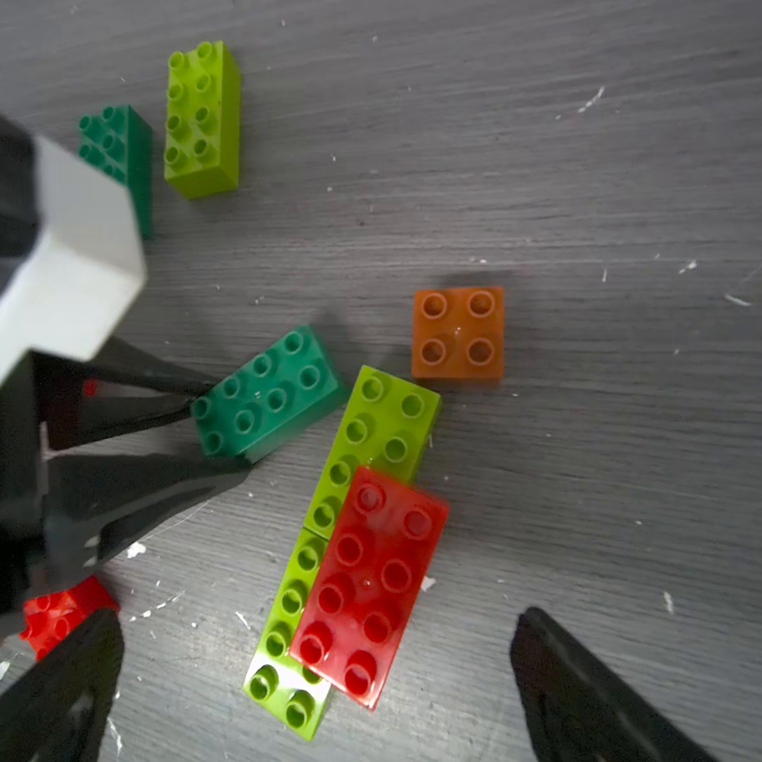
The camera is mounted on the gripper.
In the frame, which way do you look from the small square orange brick at (458, 334) to find the red brick at (371, 580): down or up?
[a] up [b] down
Answer: b
As seen in the frame, on which horizontal side of the fingertips is the red brick at (371, 580)?
[a] left [b] right
Answer: b
OK, so which way does the small square orange brick at (458, 334) need to be slid to line up with the gripper, left or right in this view?
[a] right [b] left
Answer: b
